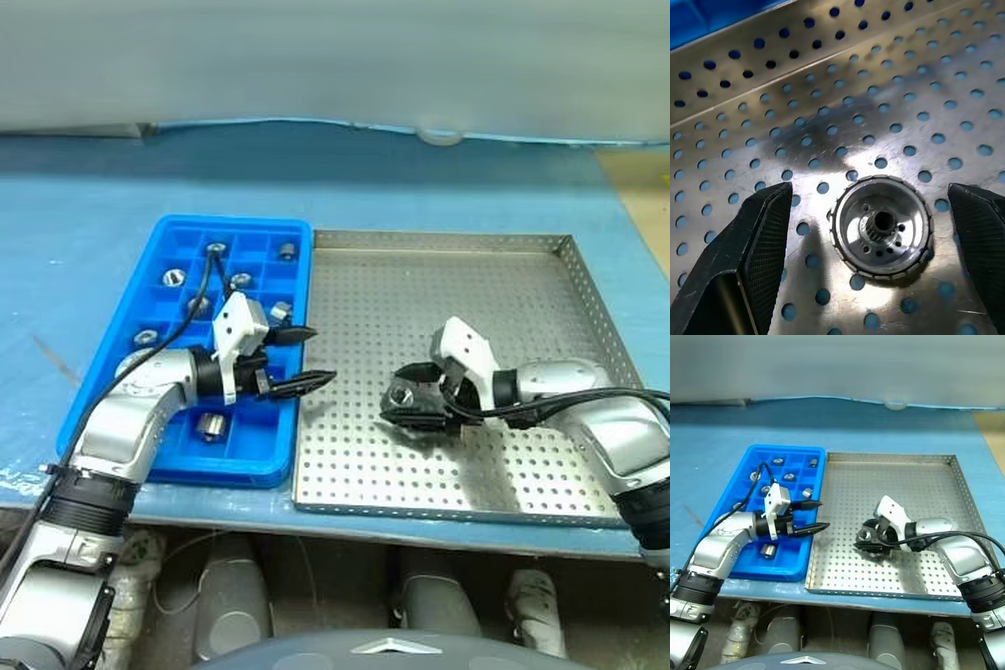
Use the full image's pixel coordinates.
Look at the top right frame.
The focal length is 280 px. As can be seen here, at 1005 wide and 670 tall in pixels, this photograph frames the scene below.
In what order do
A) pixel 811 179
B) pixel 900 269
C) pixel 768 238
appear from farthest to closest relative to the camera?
pixel 811 179, pixel 900 269, pixel 768 238

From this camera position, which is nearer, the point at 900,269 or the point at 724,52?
the point at 900,269

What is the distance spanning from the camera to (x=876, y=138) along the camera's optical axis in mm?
142

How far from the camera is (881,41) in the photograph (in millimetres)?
175

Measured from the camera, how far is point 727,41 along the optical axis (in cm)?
14.4

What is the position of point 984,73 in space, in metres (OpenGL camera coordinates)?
(0.082, 0.052, -0.150)

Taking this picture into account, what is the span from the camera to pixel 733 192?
0.141m

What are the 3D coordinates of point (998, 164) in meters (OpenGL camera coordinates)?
(0.073, 0.001, -0.123)

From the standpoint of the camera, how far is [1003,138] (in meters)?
0.129

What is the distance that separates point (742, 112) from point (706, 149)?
0.031m

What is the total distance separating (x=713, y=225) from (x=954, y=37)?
0.174 meters

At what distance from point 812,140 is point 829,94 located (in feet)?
0.108

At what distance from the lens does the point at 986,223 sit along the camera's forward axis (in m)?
0.077

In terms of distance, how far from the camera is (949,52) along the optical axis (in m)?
0.161

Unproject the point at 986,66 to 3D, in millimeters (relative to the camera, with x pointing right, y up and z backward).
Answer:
(84, 57, -151)

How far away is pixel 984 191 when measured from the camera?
0.088m

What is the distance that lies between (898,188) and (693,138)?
0.409 ft

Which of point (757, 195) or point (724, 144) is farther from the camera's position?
point (724, 144)

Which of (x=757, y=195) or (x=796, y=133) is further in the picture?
(x=796, y=133)

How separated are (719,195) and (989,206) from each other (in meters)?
0.123

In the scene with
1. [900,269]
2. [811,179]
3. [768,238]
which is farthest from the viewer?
[811,179]

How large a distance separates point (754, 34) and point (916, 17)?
4.03 inches

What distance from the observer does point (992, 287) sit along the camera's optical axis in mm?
74
